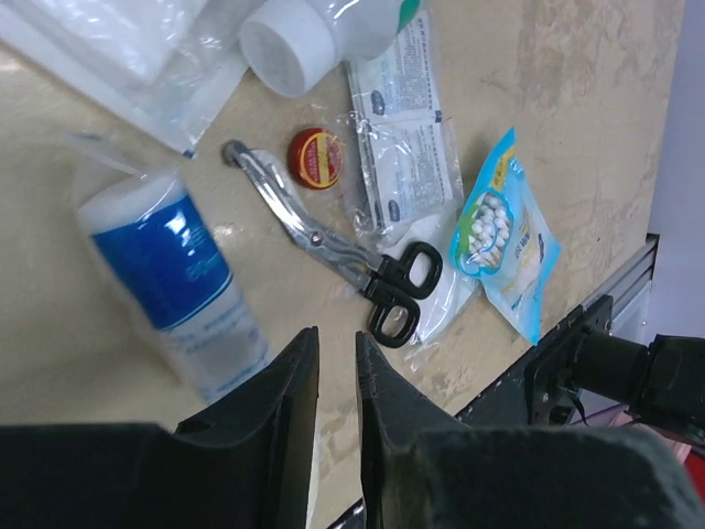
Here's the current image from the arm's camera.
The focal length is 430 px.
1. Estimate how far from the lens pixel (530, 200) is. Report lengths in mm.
316
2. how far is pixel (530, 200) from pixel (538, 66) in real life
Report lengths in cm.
9.4
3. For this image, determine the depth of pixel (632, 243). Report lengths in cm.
56.7
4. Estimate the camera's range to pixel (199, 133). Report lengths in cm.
15.1
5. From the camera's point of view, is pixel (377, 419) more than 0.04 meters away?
Yes
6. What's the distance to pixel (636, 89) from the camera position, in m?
0.451
